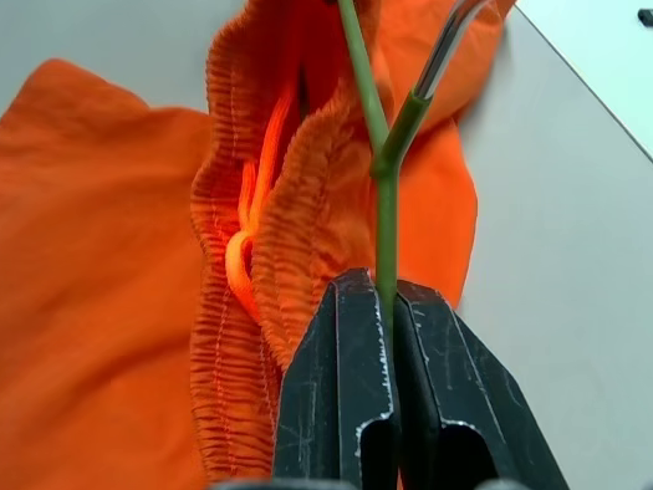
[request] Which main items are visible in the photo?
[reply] Orange garment, green Y-shaped tool, black gripper, pale surface
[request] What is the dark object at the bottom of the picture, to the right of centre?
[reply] A black robotic gripper
[request] Who's closer to the camera, point 498,402 or point 282,333?
[reply] I'd say point 498,402.
[request] What depth would a depth sensor at the camera report for the gathered waistband at 280,230?
[reply] Roughly 130 mm from the viewpoint.
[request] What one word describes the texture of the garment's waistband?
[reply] Gathered
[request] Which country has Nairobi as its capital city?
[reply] Kenya
